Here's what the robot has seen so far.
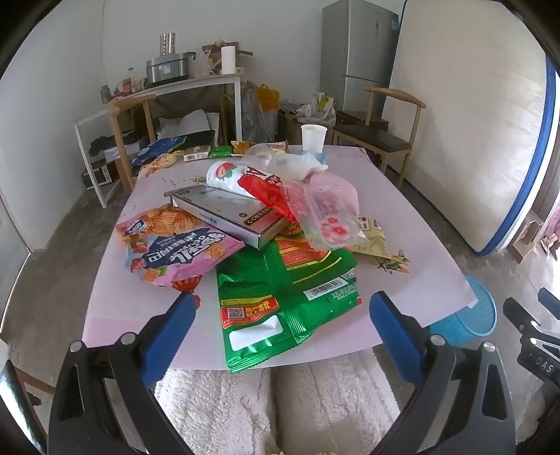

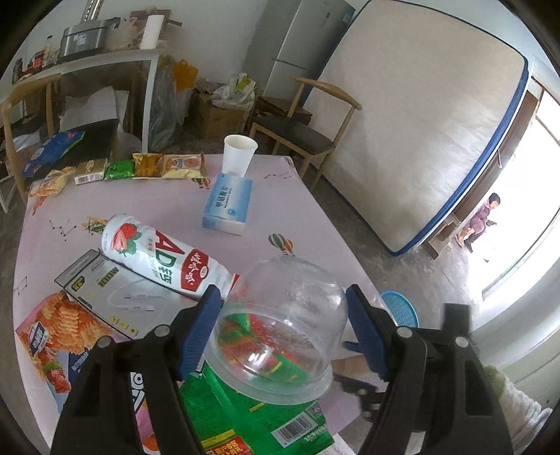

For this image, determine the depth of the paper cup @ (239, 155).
412 mm
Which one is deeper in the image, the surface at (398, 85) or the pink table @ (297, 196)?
The surface at (398, 85)
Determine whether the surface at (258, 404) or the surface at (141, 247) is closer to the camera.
The surface at (258, 404)
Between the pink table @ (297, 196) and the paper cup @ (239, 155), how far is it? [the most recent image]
166 mm
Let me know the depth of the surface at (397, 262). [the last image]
1290 mm
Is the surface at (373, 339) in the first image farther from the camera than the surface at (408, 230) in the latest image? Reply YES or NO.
NO
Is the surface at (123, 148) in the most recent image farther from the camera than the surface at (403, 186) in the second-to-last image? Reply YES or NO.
NO
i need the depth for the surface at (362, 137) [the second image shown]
1314 mm
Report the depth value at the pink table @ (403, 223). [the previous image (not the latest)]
357 mm
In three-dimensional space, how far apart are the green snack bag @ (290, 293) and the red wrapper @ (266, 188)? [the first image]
154 mm
